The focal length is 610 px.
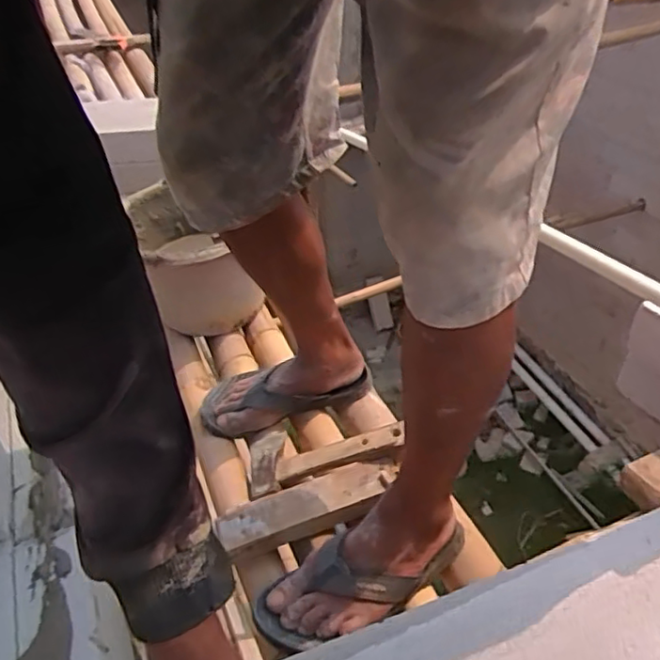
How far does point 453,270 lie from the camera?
16.97 inches

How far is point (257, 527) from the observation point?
0.716m

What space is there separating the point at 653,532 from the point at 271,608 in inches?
15.35

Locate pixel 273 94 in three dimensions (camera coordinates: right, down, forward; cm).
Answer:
(-4.9, -20.2, 52.4)

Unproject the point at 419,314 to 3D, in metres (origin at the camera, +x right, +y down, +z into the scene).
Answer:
(0.069, -0.012, 0.470)

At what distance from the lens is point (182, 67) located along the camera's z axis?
1.605 feet

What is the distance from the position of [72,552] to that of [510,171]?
58.9 cm

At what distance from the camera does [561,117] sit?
42.7 cm

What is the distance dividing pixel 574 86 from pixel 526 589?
13.94 inches

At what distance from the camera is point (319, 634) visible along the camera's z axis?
629mm

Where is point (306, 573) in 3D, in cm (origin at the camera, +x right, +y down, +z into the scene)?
(-2.5, 26.8, 67.2)

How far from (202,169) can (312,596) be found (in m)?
0.449

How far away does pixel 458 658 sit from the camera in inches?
15.60

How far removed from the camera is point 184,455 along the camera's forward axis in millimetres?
361

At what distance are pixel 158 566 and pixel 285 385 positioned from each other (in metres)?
0.534

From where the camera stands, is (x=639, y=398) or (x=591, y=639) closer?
(x=591, y=639)

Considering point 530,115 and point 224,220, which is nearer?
point 530,115

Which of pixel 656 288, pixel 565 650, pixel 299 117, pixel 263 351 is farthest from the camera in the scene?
pixel 263 351

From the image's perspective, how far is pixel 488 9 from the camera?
359 mm

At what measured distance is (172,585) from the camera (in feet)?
1.114

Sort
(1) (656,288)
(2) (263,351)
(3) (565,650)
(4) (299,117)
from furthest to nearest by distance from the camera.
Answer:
1. (2) (263,351)
2. (1) (656,288)
3. (4) (299,117)
4. (3) (565,650)

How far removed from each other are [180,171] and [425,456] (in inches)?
13.94
